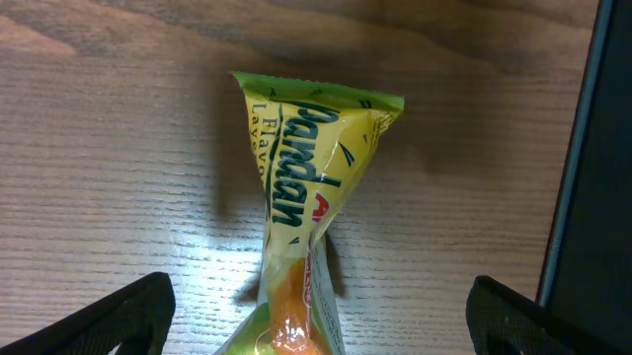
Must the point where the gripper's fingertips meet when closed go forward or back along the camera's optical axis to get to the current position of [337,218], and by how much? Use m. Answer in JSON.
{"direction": "forward", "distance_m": 0.040}

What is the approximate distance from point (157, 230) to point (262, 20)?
9.4 centimetres

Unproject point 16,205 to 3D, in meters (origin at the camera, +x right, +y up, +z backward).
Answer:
(-0.122, -0.011, -0.128)

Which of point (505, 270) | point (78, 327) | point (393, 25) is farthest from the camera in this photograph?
point (505, 270)

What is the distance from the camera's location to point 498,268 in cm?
14.2

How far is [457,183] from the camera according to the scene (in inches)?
5.28

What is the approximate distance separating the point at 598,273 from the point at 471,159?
6.2cm

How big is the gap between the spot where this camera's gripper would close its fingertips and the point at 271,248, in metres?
0.02

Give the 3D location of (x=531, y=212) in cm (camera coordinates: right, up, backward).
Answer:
(9.2, -1.5, -13.8)

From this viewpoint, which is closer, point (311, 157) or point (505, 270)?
point (311, 157)

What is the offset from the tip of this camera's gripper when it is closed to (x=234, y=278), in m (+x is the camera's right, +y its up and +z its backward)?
(-0.035, -0.010, -0.043)

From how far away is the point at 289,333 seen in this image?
94 millimetres

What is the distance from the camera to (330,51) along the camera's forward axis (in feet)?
0.40

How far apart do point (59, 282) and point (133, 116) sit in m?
0.08

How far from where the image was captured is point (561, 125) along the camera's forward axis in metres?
0.13

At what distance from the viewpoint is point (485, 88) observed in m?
0.13

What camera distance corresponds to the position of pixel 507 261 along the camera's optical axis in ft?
0.47

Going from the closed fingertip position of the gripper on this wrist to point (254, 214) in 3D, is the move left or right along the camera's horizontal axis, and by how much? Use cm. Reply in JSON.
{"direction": "left", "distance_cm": 2.6}

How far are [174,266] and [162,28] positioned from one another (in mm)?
95

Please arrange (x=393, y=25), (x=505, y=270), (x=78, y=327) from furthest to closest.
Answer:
(x=505, y=270) → (x=393, y=25) → (x=78, y=327)

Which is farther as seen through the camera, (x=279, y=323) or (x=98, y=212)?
(x=98, y=212)

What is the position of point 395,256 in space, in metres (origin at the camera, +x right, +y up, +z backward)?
(0.034, -0.034, -0.139)

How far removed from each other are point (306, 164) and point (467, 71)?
7.9cm

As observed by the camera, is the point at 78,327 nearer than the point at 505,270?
Yes

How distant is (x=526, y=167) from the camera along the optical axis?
0.13 metres

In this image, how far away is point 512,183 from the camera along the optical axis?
0.443 ft

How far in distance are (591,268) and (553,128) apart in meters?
0.06
